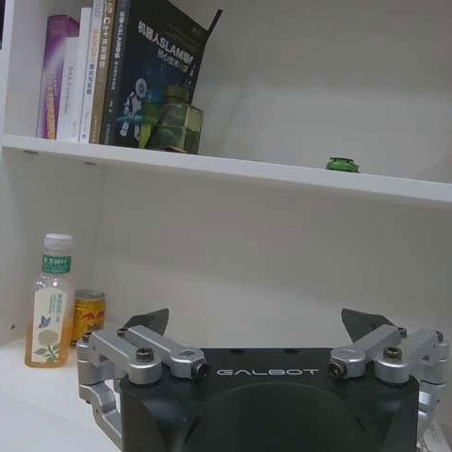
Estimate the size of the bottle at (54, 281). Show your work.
Physical size ~ 20.2 cm
Edge pixels: (45, 367), (59, 235)
Size in pixels = sqrt((59 - 45)**2 + (367 - 235)**2) = 133 px
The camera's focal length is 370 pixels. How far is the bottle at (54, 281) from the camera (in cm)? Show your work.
Depth = focal length * physical size / size in pixels = 370 * 20.2 / 133 = 56.2 cm
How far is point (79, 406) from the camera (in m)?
0.483
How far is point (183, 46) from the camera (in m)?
0.646
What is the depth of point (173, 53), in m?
0.633
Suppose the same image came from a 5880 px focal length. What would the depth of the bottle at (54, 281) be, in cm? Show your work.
Depth = focal length * physical size / size in pixels = 5880 * 20.2 / 133 = 893.1 cm
